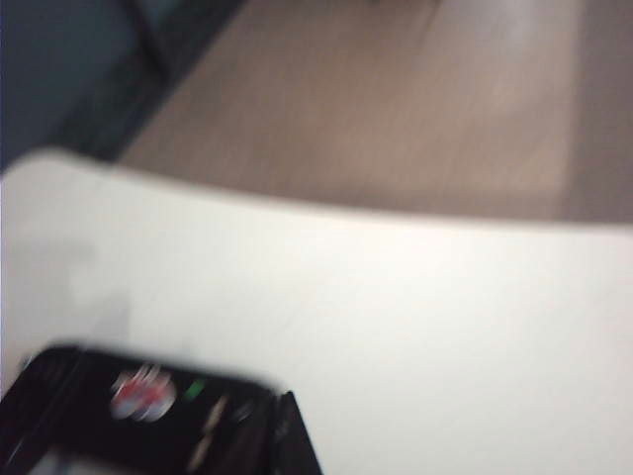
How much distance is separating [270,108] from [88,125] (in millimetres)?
602

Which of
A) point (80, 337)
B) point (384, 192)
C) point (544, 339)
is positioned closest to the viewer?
point (544, 339)

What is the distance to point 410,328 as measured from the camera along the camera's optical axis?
343 millimetres

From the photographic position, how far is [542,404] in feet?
0.97

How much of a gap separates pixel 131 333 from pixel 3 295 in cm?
15.5

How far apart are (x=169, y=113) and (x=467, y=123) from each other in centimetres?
106.5

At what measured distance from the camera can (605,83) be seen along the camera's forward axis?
135.9cm

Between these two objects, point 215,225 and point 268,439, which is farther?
point 215,225

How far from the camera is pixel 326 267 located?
15.30 inches

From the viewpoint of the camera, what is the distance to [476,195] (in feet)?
4.01

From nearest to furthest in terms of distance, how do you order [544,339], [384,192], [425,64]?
[544,339] < [384,192] < [425,64]

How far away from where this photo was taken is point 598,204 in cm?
113.2

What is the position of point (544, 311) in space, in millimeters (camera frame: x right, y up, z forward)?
(163, -55, 331)

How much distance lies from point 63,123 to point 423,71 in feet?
3.88

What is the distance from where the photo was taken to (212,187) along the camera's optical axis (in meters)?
1.44

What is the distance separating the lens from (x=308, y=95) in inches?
63.19

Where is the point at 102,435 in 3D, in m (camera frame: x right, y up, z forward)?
(-0.149, -0.136, 0.307)

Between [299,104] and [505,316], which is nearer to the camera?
[505,316]

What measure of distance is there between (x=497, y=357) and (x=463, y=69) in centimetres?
141.2

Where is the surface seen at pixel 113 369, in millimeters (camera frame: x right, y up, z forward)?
(-156, -100, 338)

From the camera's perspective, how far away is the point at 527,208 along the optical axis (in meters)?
1.17

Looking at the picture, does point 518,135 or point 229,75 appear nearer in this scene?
point 518,135

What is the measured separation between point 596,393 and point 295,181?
115.4 cm
